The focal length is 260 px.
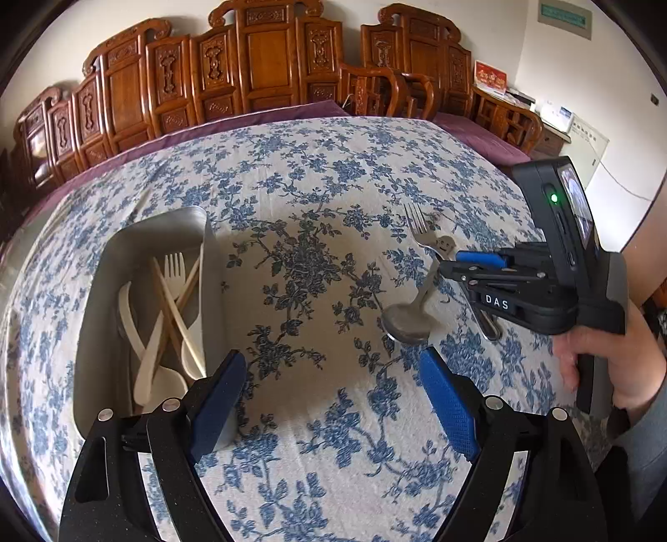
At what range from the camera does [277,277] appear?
0.232 meters

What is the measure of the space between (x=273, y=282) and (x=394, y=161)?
0.305m

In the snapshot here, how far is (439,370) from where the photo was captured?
9.4 centimetres

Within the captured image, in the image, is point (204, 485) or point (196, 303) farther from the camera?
point (196, 303)

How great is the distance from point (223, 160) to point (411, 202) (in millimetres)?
321

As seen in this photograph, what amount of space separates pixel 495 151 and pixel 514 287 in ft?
3.167

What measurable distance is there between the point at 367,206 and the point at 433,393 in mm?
251

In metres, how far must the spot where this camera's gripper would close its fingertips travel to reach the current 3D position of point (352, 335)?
0.072

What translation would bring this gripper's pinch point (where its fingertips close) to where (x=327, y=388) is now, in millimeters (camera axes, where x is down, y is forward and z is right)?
(41, 43, -3)

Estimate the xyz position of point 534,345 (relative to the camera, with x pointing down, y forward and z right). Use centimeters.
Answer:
(6.2, 19.4, 20.2)

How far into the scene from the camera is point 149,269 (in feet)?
0.749

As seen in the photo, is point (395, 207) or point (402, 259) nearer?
point (402, 259)

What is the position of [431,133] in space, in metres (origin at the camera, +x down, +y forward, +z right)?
(-0.369, 0.518, 0.242)

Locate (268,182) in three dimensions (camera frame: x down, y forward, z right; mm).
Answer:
(-141, 332, -90)

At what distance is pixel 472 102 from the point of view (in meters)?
1.053

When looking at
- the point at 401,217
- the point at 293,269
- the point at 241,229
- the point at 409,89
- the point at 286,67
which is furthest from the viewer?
the point at 286,67

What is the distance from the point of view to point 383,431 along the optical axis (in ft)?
0.509

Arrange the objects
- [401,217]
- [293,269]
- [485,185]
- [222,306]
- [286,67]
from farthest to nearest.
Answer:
[286,67]
[485,185]
[401,217]
[293,269]
[222,306]

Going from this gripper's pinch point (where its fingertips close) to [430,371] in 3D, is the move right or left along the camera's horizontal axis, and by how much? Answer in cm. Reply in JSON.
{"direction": "right", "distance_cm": 4.3}

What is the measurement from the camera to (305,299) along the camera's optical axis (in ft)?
0.719

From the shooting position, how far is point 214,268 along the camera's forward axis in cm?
20.3

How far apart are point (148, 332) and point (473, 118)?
1.714m

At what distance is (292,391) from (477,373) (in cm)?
15.0

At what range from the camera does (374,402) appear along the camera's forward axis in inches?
6.63

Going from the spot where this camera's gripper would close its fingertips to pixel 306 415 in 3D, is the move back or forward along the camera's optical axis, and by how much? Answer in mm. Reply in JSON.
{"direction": "forward", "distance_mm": 30}

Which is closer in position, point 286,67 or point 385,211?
point 385,211

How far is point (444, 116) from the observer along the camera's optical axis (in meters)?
0.991
